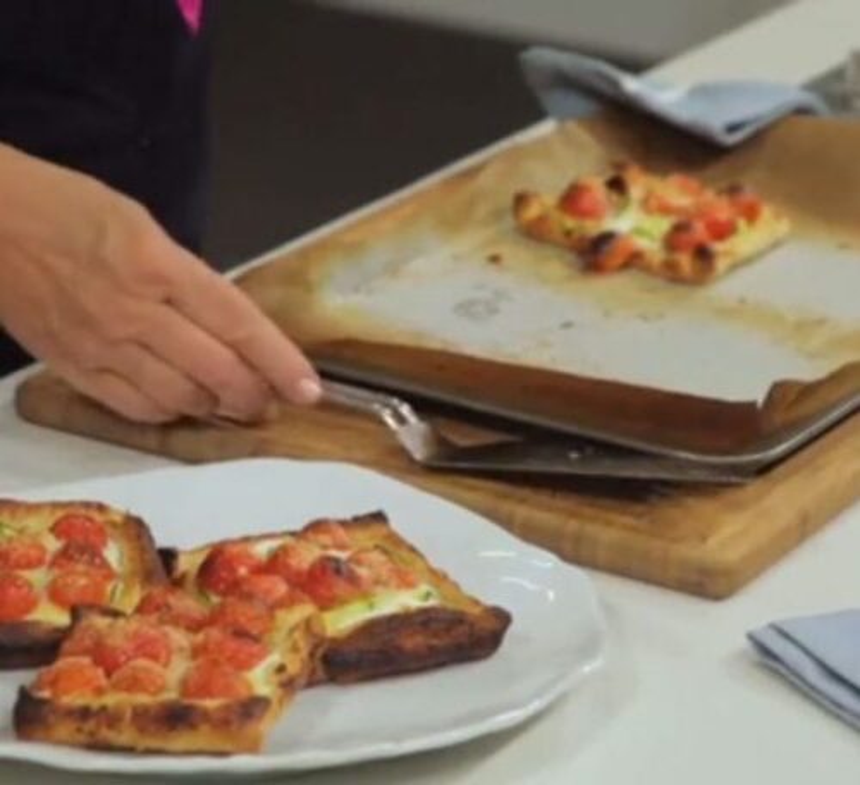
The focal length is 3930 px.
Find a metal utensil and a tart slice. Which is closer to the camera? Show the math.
Metal utensil: at (520, 450), depth ≈ 165.1 cm
Tart slice: at (351, 596), depth ≈ 147.2 cm
Depths: 147.2 < 165.1
Closer: tart slice
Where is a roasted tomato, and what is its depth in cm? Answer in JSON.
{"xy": [174, 608], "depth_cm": 146.0}
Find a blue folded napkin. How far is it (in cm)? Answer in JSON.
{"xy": [657, 98], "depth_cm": 214.7}
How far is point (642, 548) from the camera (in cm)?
158.2
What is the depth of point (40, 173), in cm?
172.9
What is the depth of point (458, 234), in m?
1.998
